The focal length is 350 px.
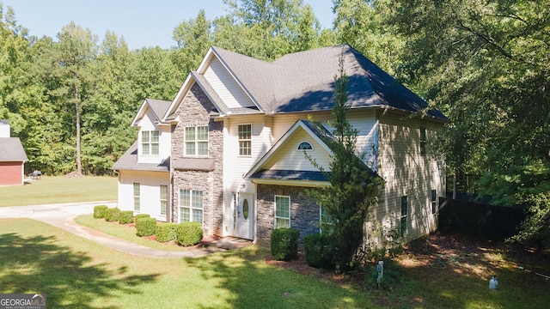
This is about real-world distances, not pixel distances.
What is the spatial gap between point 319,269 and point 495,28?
35.1ft

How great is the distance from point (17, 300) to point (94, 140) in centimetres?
5105

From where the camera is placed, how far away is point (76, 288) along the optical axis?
9961 millimetres

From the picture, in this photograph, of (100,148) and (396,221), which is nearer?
(396,221)

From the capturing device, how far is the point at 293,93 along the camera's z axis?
54.7 ft

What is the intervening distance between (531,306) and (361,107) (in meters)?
7.91

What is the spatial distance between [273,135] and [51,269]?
33.0ft

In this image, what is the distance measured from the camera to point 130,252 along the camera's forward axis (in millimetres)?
14367

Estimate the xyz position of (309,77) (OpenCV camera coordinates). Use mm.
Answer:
(1716, -3793, 17250)

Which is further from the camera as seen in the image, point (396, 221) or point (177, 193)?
point (177, 193)

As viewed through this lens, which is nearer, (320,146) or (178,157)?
(320,146)

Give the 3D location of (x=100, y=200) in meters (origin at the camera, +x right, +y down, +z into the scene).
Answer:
(-15.17, 4.01, 30.50)

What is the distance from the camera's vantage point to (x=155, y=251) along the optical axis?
14.8 meters

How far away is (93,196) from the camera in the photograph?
1276 inches

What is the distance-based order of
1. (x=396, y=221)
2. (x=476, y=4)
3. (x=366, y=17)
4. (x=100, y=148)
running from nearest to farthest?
(x=476, y=4)
(x=396, y=221)
(x=366, y=17)
(x=100, y=148)

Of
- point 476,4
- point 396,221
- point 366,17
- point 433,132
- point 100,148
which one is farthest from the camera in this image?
point 100,148

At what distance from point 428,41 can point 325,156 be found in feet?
18.0

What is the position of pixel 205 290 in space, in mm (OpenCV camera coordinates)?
(-1984, 3906, 10031)

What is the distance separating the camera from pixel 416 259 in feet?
44.9

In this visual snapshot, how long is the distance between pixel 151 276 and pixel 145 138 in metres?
12.7

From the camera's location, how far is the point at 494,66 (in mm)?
11930

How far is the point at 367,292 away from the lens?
998 centimetres

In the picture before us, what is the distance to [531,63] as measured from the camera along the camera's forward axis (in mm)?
11109
